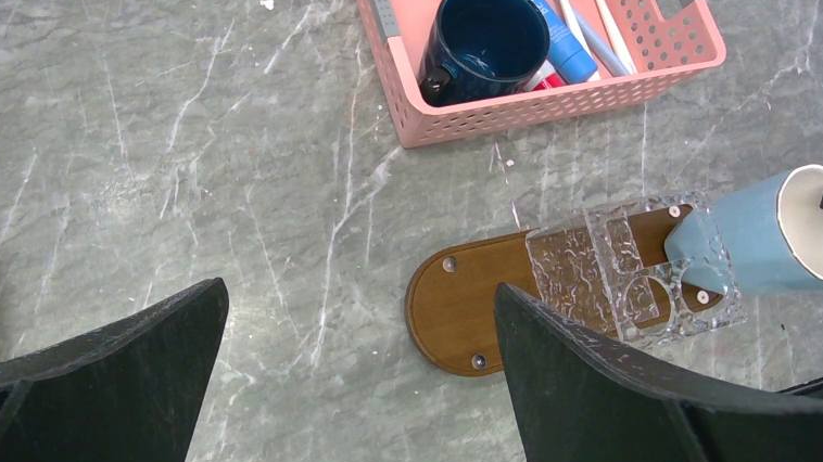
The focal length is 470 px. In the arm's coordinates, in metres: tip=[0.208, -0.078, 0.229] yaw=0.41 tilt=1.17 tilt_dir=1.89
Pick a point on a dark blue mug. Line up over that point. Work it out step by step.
Dark blue mug: at (485, 52)
Spot straight below the gripper: (307, 335)
Gap right in the image ≈ 0.144 m
Gap up in the image ≈ 0.250 m
Image right, in the arm's axes = (cos(yaw), sin(yaw)) = (cos(0.41), sin(0.41)) = (0.917, 0.399)
Image up, in the arm's axes = (-sin(yaw), cos(yaw)) = (-0.399, 0.917)
Move = gap right × image right + gap up × image up = 0.144 × (0.917, 0.399) + 0.250 × (-0.399, 0.917) = (0.032, 0.287) m
Target = tip + move = (0.208, -0.078) + (0.032, 0.287) = (0.240, 0.209) m
Length of the move = √(0.032² + 0.287²) = 0.289 m
Lined up before moving (within 0.02 m)? 0.289 ≥ 0.02, so no
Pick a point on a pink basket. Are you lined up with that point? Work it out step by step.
Pink basket: at (678, 43)
Spot straight below the gripper: (307, 335)
Gap right in the image ≈ 0.319 m
Gap up in the image ≈ 0.266 m
Image right, in the arm's axes = (cos(yaw), sin(yaw)) = (cos(0.41), sin(0.41)) = (0.917, 0.399)
Image up, in the arm's axes = (-sin(yaw), cos(yaw)) = (-0.399, 0.917)
Move = gap right × image right + gap up × image up = 0.319 × (0.917, 0.399) + 0.266 × (-0.399, 0.917) = (0.186, 0.371) m
Target = tip + move = (0.208, -0.078) + (0.186, 0.371) = (0.394, 0.293) m
Length of the move = √(0.186² + 0.371²) = 0.415 m
Lined up (within 0.02 m)? 0.415 ≥ 0.02, so no
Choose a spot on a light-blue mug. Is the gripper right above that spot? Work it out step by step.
Light-blue mug: at (776, 228)
Spot straight below the gripper: (307, 335)
Gap right in the image ≈ 0.285 m
Gap up in the image ≈ 0.065 m
Image right, in the arm's axes = (cos(yaw), sin(yaw)) = (cos(0.41), sin(0.41)) = (0.917, 0.399)
Image up, in the arm's axes = (-sin(yaw), cos(yaw)) = (-0.399, 0.917)
Move = gap right × image right + gap up × image up = 0.285 × (0.917, 0.399) + 0.065 × (-0.399, 0.917) = (0.235, 0.173) m
Target = tip + move = (0.208, -0.078) + (0.235, 0.173) = (0.443, 0.095) m
Length of the move = √(0.235² + 0.173²) = 0.292 m
Lined up (within 0.02 m)? 0.292 ≥ 0.02, so no
